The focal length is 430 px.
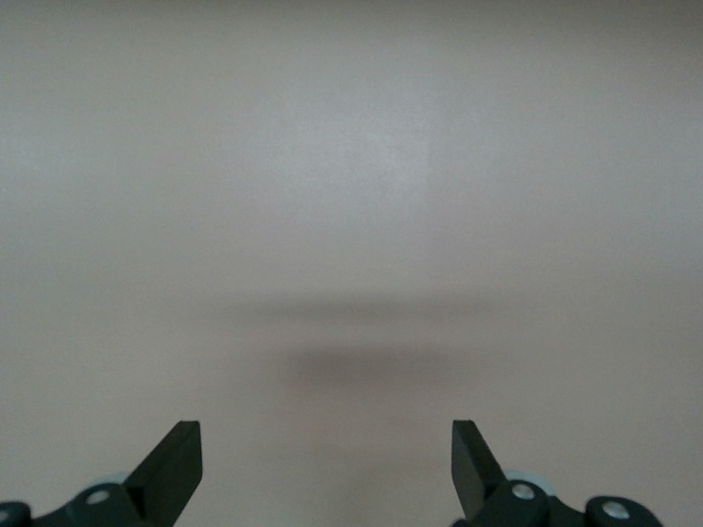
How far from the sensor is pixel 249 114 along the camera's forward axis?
0.522 metres

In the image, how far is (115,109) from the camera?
0.525 metres

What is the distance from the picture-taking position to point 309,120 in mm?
521

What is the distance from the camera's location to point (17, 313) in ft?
1.875

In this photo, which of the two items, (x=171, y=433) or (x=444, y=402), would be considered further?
(x=444, y=402)

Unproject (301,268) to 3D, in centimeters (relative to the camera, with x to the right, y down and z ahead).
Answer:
(-6.9, 0.0, 55.2)

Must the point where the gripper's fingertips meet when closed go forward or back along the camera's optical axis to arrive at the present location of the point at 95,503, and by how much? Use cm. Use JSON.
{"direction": "back", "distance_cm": 6.3}

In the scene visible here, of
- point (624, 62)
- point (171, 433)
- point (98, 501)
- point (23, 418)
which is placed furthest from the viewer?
point (23, 418)

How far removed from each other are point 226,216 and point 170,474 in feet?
1.474

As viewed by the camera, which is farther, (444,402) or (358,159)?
(444,402)

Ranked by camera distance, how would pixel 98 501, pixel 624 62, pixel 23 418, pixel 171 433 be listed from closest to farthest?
pixel 98 501, pixel 171 433, pixel 624 62, pixel 23 418

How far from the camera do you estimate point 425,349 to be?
1.849 ft

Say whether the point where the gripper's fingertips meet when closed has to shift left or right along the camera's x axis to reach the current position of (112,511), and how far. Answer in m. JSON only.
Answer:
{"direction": "left", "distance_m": 0.046}

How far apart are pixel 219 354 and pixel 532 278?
424 millimetres

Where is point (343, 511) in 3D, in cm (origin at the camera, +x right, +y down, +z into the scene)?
(-1.7, 34.8, 60.6)

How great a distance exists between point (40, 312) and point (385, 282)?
0.467 metres

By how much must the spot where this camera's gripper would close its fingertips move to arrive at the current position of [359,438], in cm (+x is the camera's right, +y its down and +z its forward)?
(1.7, 17.3, 42.3)

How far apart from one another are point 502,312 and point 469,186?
0.553 feet

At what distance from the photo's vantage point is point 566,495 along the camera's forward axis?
58.6 cm

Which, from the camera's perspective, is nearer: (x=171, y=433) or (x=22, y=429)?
(x=171, y=433)

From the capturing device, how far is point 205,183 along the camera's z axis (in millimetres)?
537

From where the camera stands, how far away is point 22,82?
0.524 metres

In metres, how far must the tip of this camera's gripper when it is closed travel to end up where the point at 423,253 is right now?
0.400

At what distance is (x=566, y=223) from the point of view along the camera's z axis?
531 millimetres

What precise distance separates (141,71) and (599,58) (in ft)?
1.809

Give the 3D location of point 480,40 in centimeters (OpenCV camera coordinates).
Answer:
(14.9, -27.0, 50.0)

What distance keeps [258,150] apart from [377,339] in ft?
0.936
